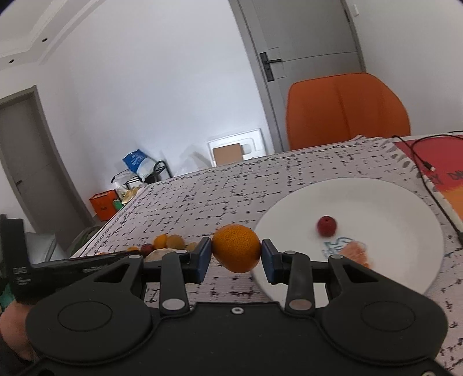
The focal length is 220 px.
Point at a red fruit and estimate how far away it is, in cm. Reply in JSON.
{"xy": [327, 225], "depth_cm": 23.1}
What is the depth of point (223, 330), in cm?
4.7
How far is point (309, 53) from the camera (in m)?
1.32
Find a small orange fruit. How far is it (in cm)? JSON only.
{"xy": [235, 243], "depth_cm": 12.2}
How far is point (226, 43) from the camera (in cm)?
138.0
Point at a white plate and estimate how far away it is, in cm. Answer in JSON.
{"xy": [380, 214], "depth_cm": 22.0}
